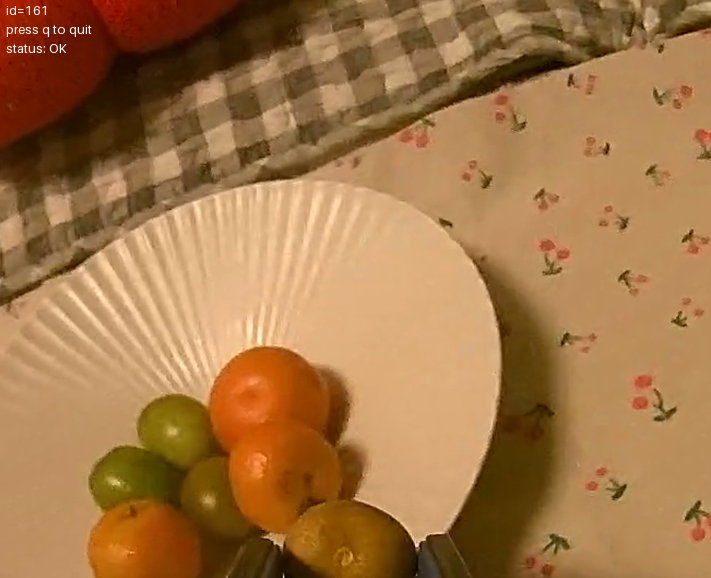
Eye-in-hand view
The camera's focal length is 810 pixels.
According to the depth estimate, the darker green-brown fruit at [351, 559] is 12.8 centimeters from the camera.
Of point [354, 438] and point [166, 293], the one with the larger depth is point [166, 293].
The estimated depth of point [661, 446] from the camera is 24.2 centimeters.
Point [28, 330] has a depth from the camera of 32.8 centimeters.
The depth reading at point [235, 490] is 23.8 centimeters.
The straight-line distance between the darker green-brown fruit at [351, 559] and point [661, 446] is 15.0 centimeters.
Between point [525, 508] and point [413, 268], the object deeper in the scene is point [413, 268].
